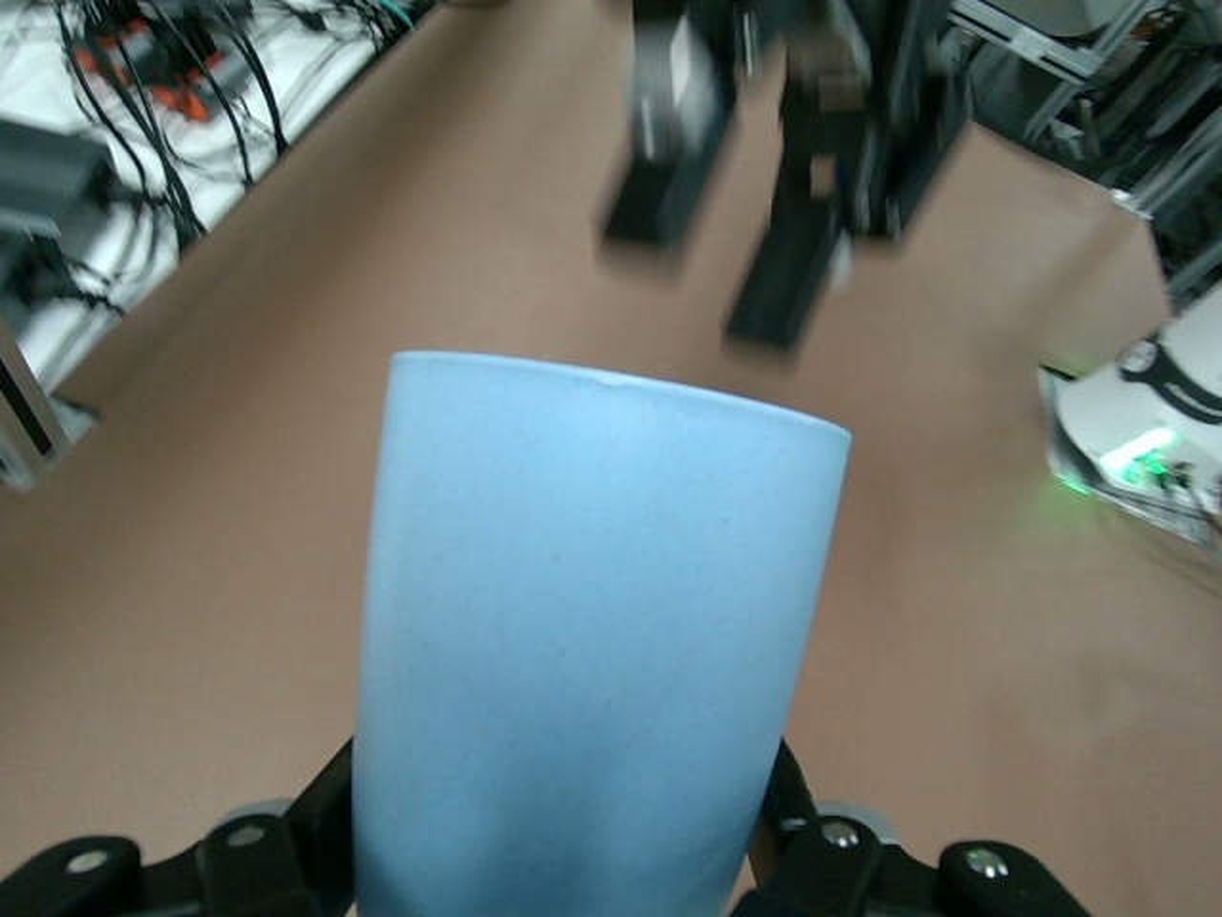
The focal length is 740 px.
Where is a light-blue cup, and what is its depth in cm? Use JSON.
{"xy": [600, 543], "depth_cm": 9.0}
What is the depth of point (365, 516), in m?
0.58
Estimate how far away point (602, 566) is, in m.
0.09
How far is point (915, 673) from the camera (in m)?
0.66
